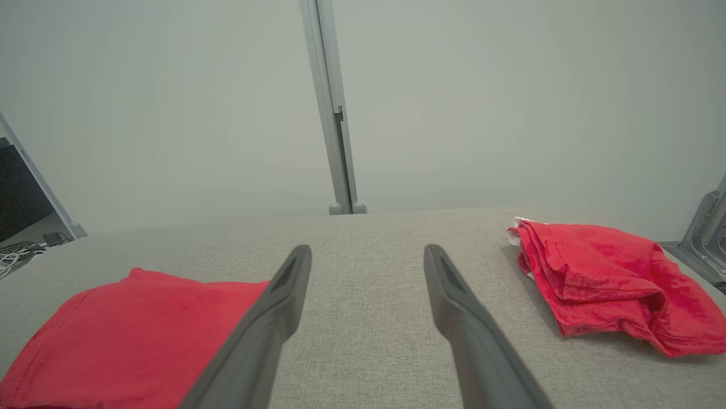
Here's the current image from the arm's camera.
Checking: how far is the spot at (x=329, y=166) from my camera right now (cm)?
The z-distance from the camera to the spot at (x=329, y=166) is 78.5 cm.

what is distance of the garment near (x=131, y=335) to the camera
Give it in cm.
The garment near (x=131, y=335) appears at a camera distance of 24.8 cm.

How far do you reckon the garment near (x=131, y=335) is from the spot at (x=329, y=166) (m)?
Going straight from the garment near (x=131, y=335) to the spot at (x=329, y=166) covers 0.611 m.

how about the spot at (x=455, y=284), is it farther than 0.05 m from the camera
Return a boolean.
True

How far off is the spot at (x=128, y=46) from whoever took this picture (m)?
The spot at (x=128, y=46) lies at roughly 0.681 m from the camera.

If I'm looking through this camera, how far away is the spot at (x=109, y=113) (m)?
The spot at (x=109, y=113) lies at roughly 0.772 m from the camera.

